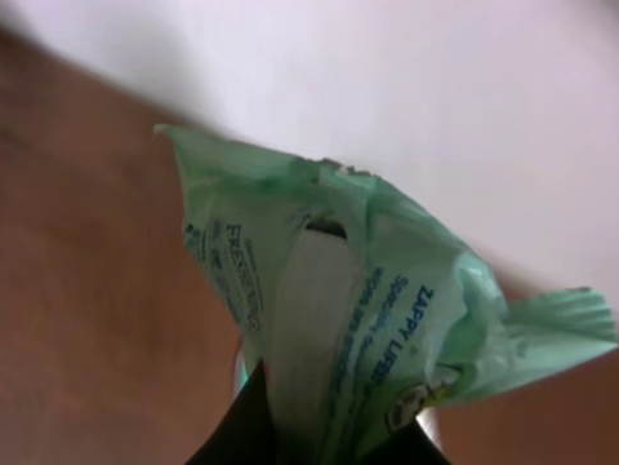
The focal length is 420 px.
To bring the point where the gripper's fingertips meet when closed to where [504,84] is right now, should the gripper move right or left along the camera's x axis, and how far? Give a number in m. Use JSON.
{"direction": "right", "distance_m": 0.200}

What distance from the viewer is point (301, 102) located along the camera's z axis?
1.605 feet

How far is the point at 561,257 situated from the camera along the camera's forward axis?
690 millimetres

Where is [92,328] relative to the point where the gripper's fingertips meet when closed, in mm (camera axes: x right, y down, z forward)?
(-208, 58, 305)

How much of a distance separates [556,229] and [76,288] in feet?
2.10

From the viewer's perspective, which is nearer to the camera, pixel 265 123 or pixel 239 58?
pixel 239 58

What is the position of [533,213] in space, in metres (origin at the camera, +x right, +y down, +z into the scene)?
(0.322, -0.027, 0.599)

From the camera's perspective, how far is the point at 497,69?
413 mm

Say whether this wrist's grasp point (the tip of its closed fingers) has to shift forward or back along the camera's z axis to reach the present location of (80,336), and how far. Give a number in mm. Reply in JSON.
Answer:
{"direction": "forward", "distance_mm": 298}

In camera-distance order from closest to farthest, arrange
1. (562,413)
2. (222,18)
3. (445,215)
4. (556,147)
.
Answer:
(222,18) → (556,147) → (445,215) → (562,413)

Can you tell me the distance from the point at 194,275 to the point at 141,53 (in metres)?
0.26

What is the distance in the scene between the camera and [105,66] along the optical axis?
492 millimetres

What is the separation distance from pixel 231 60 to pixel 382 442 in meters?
0.46

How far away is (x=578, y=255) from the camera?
67.5 centimetres

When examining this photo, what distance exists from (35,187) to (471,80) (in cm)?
45.8

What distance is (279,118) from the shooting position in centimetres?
51.5

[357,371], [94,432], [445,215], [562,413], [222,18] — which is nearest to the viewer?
[357,371]

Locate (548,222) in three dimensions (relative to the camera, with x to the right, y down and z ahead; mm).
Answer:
(352, -14, 612)

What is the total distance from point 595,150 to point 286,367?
54.0 centimetres

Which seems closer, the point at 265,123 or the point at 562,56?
the point at 562,56

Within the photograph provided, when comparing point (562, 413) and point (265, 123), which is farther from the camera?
point (562, 413)

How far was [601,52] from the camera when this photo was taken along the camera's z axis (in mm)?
381

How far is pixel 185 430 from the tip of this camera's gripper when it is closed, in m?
0.37

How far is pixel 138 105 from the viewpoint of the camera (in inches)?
20.37

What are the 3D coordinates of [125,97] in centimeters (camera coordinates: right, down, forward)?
(-22.6, -16.5, 51.2)

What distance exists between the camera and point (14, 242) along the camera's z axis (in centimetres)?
39.5

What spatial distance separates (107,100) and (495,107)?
447 mm
